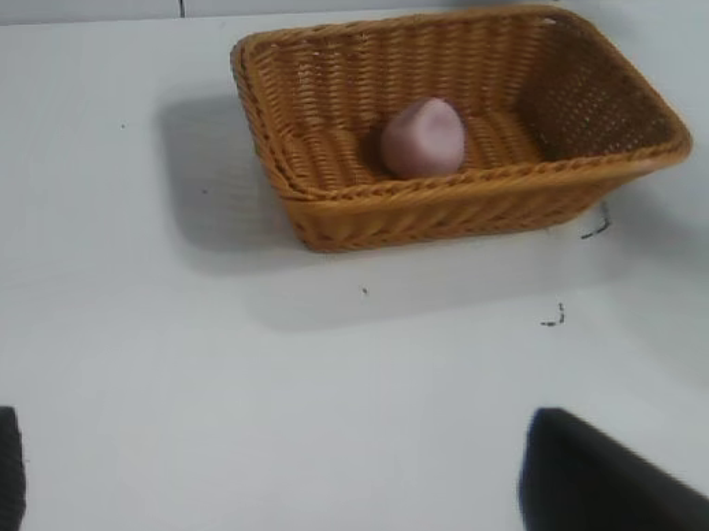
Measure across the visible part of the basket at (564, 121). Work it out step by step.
True size ~ 25.3 cm
Edge pixels: (256, 146), (663, 101)
Size in the image = sqrt((663 - 256)**2 + (146 - 101)**2) = 409 px
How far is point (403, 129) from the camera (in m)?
0.474
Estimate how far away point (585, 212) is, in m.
0.489
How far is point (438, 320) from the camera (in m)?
0.431
